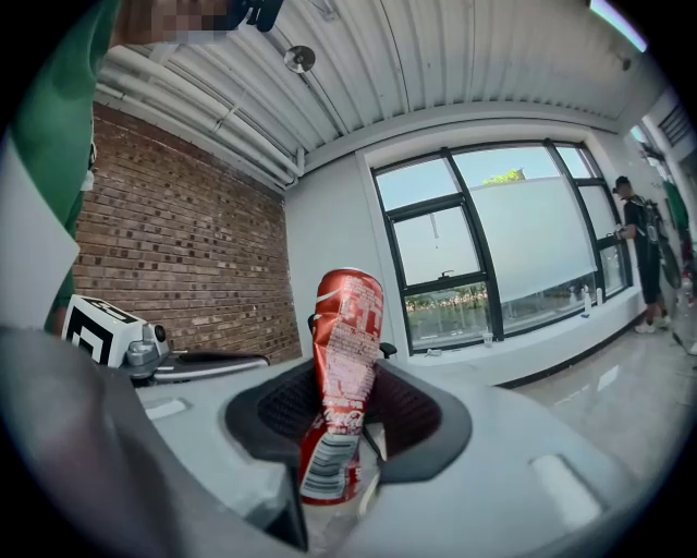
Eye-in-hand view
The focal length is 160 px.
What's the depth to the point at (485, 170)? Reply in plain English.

The point at (485, 170) has a depth from the camera of 1.30 meters.

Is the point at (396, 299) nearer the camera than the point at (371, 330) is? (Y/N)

N

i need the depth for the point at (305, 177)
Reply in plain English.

The point at (305, 177) lies at roughly 1.79 meters from the camera.

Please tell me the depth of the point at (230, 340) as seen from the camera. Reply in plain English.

The camera sees the point at (230, 340) at a depth of 1.01 meters.

